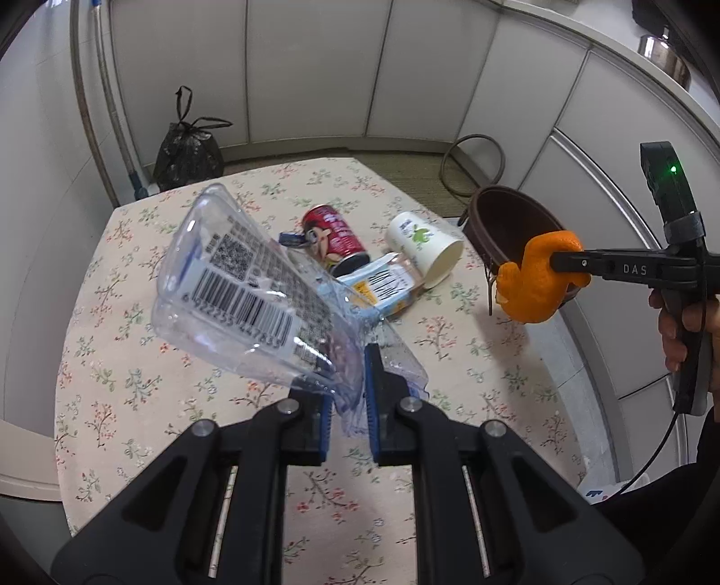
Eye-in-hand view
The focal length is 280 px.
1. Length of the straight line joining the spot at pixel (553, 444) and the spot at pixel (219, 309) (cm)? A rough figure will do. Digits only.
39
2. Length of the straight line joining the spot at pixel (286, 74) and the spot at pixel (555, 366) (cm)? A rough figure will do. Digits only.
112
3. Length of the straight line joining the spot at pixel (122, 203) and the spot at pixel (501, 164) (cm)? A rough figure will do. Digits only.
110
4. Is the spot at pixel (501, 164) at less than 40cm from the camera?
nope
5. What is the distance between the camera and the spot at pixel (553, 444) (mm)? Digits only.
230
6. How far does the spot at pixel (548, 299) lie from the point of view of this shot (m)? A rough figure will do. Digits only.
0.21
